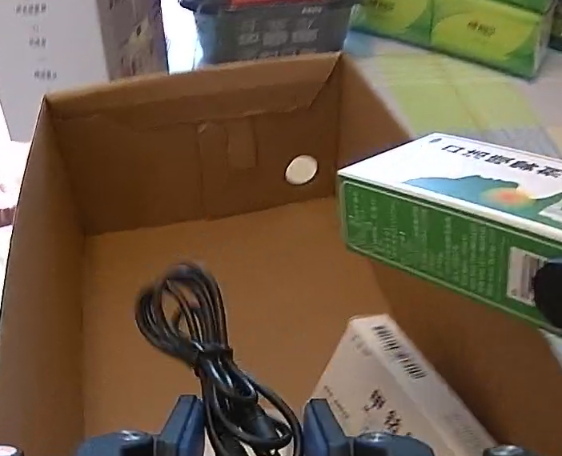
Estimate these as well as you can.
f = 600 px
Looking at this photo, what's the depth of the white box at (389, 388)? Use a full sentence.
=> The photo places the white box at (389, 388) at a depth of 27.1cm.
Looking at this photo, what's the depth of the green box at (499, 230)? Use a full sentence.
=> The photo places the green box at (499, 230) at a depth of 15.5cm.
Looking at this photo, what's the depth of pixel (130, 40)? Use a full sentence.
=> The photo places pixel (130, 40) at a depth of 51.5cm.
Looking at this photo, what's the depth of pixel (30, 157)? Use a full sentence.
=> The photo places pixel (30, 157) at a depth of 31.7cm.
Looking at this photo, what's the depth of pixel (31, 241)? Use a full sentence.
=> The photo places pixel (31, 241) at a depth of 29.4cm.
